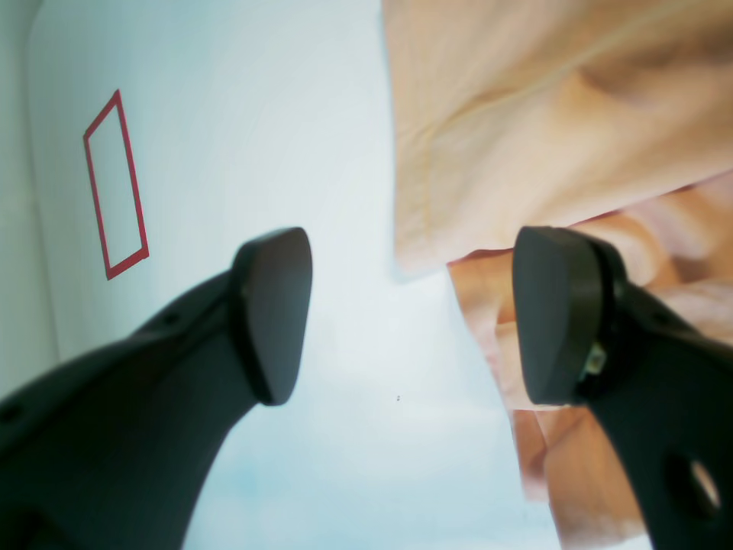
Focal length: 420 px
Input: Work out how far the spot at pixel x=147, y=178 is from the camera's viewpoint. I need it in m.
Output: Roughly 0.403 m.
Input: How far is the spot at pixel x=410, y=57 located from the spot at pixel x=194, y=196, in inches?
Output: Roughly 8.5 in in a straight line.
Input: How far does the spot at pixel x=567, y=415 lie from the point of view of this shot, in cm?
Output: That's 15.4 cm.
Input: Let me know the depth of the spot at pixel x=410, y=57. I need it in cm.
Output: I'd say 21.0 cm.
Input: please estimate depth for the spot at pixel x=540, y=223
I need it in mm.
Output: About 169 mm.
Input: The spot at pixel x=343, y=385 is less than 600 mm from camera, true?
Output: yes
